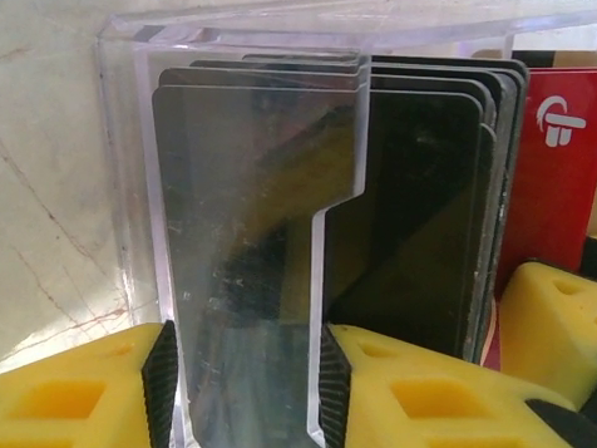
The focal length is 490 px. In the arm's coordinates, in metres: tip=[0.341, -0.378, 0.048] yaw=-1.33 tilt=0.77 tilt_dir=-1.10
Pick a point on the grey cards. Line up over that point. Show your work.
Grey cards: at (237, 212)
Going straight down, the gripper lands at: (234, 341)
Error right in the image ≈ 0.001 m
Error up in the image ≈ 0.026 m
Image right, in the arm's axes = (cos(yaw), sin(yaw)) = (cos(-1.33), sin(-1.33)) = (0.238, -0.971)
Image up, in the arm's axes = (-sin(yaw), cos(yaw)) = (0.971, 0.238)
Move = error right · image right + error up · image up = 0.001 · (0.238, -0.971) + 0.026 · (0.971, 0.238) = (0.025, 0.005) m
New position = tip + move = (0.341, -0.378) + (0.025, 0.005) = (0.366, -0.373) m
Distance to move = √(0.025² + 0.005²) = 0.025 m
Lined up before the move (within 0.02 m)? 0.025 ≥ 0.02, so no
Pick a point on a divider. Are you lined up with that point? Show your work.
Divider: at (344, 175)
Going straight down, the gripper lands at: (234, 341)
Error right in the image ≈ 0.008 m
Error up in the image ≈ 0.036 m
Image right, in the arm's axes = (cos(yaw), sin(yaw)) = (cos(-1.33), sin(-1.33)) = (0.238, -0.971)
Image up, in the arm's axes = (-sin(yaw), cos(yaw)) = (0.971, 0.238)
Move = error right · image right + error up · image up = 0.008 · (0.238, -0.971) + 0.036 · (0.971, 0.238) = (0.037, 0.001) m
New position = tip + move = (0.341, -0.378) + (0.037, 0.001) = (0.378, -0.377) m
Distance to move = √(0.037² + 0.001²) = 0.037 m
Lined up (within 0.02 m)? 0.037 ≥ 0.02, so no
